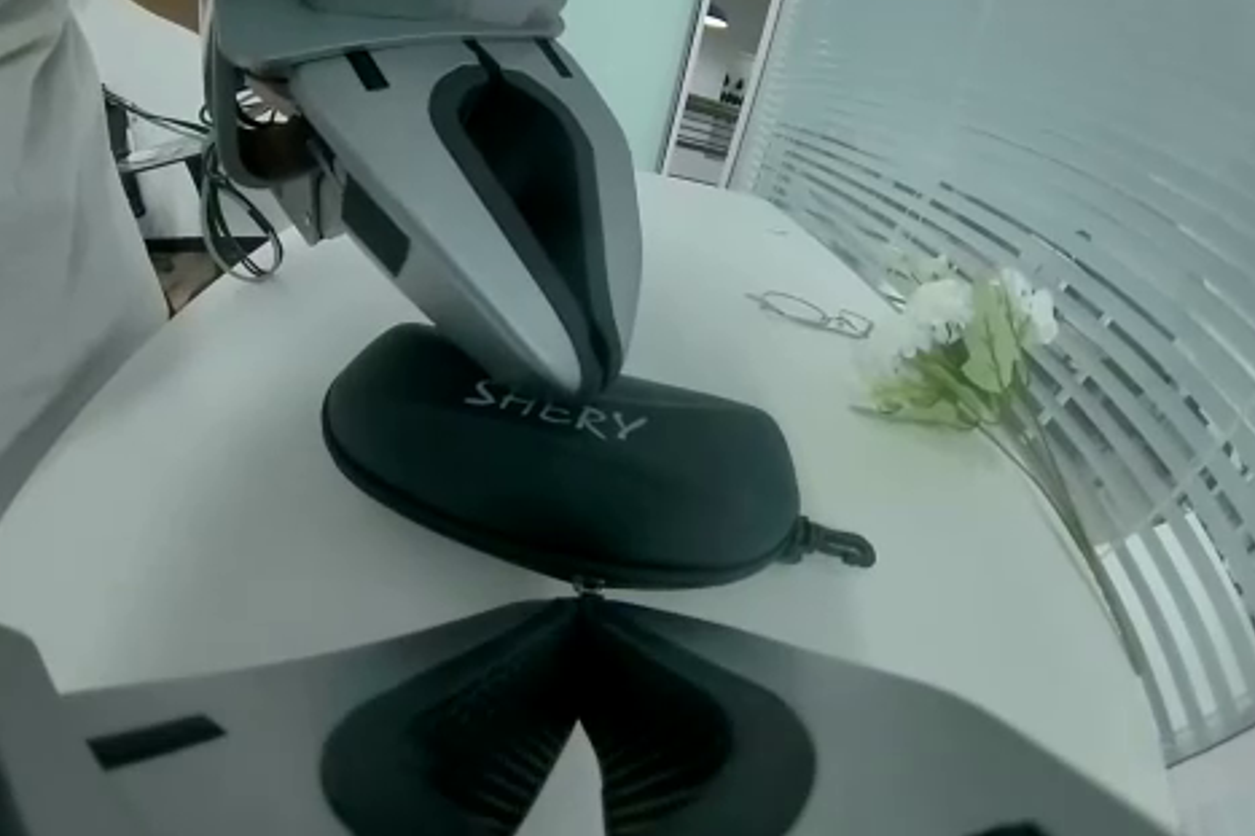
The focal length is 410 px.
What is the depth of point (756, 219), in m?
0.500
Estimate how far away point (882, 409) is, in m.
0.210
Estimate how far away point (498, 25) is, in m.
0.087
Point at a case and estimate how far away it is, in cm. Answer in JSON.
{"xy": [651, 487], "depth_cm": 9.4}
